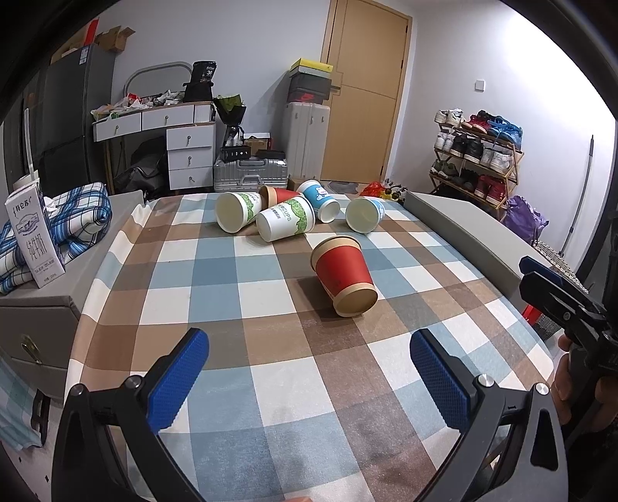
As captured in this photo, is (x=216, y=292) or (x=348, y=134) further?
(x=348, y=134)

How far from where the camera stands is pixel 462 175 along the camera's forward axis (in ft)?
4.372

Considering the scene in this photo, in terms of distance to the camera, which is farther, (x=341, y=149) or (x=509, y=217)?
(x=341, y=149)

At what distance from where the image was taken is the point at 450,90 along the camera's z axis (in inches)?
54.23

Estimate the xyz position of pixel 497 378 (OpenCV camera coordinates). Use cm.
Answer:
(24.3, 14.8, 20.8)

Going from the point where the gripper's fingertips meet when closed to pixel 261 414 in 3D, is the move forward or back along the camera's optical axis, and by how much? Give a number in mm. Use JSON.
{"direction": "forward", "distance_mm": 39}

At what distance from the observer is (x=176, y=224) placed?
40.8 centimetres

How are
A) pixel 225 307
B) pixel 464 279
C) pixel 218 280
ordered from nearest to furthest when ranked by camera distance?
pixel 225 307
pixel 218 280
pixel 464 279

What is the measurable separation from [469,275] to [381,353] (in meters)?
0.308

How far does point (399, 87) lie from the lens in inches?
71.95

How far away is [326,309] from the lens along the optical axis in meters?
0.288

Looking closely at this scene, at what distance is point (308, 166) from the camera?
1.678 meters

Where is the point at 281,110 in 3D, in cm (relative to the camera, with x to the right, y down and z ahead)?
(-24.7, -135.0, 177.1)

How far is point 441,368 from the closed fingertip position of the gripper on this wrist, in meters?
0.075

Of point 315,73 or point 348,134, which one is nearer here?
point 315,73

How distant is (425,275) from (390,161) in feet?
7.762

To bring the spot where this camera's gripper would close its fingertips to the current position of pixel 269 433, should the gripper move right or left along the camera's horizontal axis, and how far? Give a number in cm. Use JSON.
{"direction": "left", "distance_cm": 3.3}

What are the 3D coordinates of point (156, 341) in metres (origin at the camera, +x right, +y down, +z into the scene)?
(-0.162, 0.082, 0.205)

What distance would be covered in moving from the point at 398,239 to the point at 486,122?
137.8 cm

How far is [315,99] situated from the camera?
148.4cm

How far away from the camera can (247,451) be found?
0.139m

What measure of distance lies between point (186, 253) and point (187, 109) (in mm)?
1455

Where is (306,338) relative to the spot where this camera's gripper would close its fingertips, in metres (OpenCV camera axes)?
(-0.003, 0.045, 0.116)

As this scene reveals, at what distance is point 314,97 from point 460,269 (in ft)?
5.494

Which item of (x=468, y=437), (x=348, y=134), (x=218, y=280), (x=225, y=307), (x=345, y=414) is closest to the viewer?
(x=468, y=437)

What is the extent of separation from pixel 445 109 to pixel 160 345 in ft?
7.812

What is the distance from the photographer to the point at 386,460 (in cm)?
14.1
